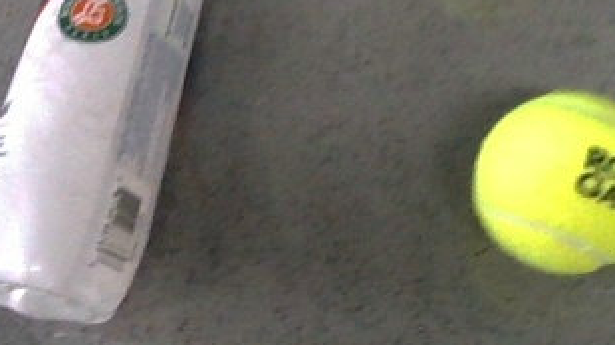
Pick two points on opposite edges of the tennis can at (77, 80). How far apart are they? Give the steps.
Actual size ≈ 7.2 cm
Edge pixels: (18, 61), (178, 114)
Apparent size = √((178 - 18)² + (114 - 61)²) = 169 px
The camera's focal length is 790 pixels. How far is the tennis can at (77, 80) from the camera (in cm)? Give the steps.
Depth = focal length · actual size / apparent size = 790 · 7.2 / 169 = 33.7 cm
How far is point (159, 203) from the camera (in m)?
0.369
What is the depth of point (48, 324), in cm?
35.0
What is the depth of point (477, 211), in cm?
30.8
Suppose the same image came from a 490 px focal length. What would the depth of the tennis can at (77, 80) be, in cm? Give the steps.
Depth = focal length · actual size / apparent size = 490 · 7.2 / 169 = 20.9 cm
